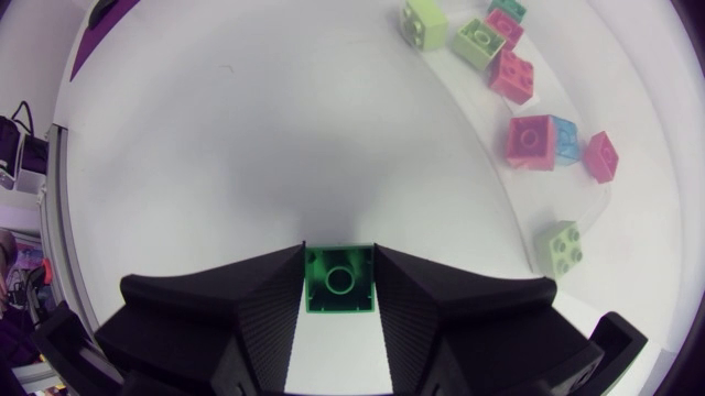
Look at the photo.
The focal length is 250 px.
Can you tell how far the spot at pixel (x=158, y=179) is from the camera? approximately 169 millimeters
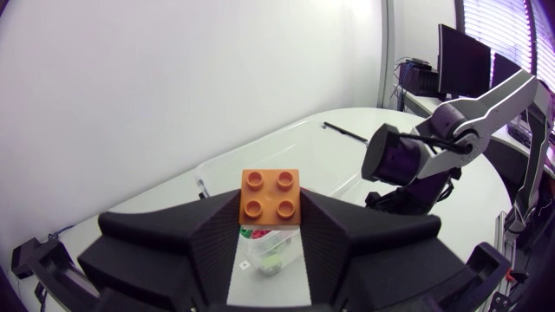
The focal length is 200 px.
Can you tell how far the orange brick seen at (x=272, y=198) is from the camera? approximately 98 millimeters
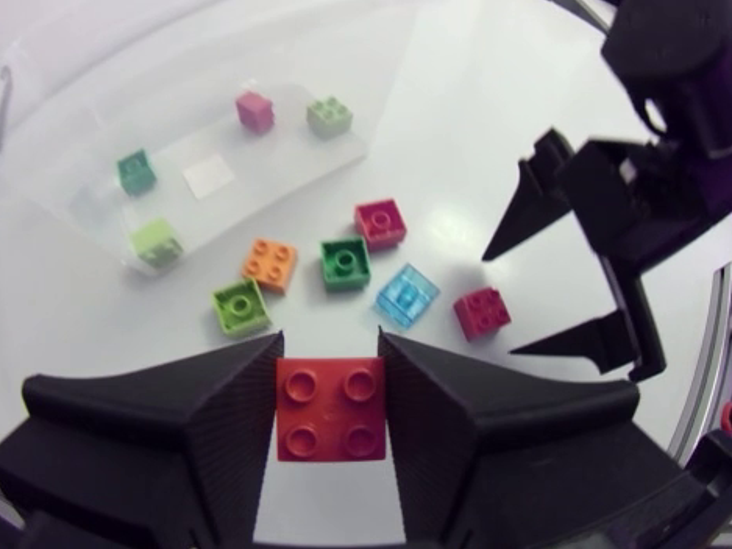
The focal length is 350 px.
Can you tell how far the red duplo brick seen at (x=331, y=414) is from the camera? approximately 96 millimeters
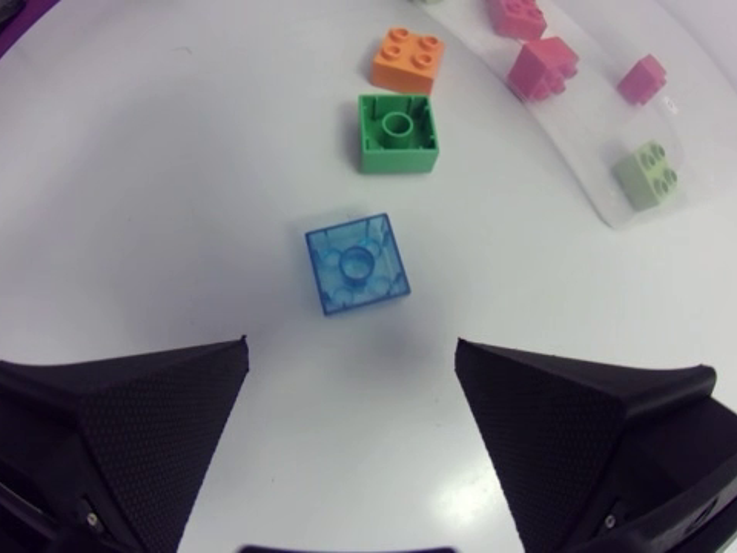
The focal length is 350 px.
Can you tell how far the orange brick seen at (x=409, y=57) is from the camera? approximately 148 millimeters
